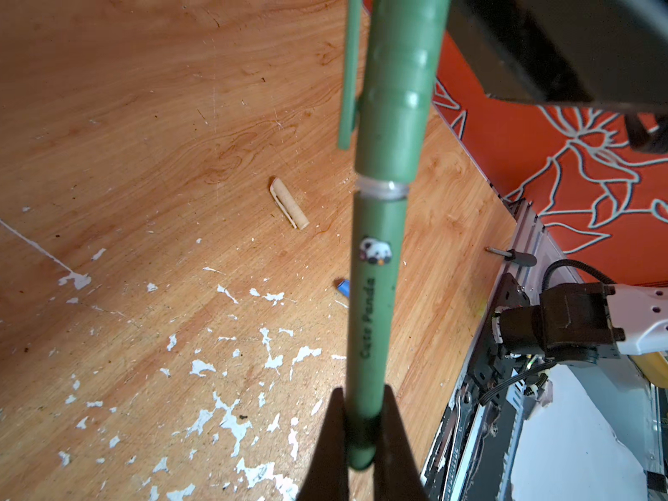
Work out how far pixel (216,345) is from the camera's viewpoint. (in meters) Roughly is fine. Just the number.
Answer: 0.25
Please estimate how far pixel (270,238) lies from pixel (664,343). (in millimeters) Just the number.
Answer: 406
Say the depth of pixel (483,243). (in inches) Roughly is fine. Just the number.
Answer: 18
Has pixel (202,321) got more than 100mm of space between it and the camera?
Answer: yep
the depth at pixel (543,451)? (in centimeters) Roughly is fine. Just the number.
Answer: 40
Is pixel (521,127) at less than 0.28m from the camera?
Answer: nope
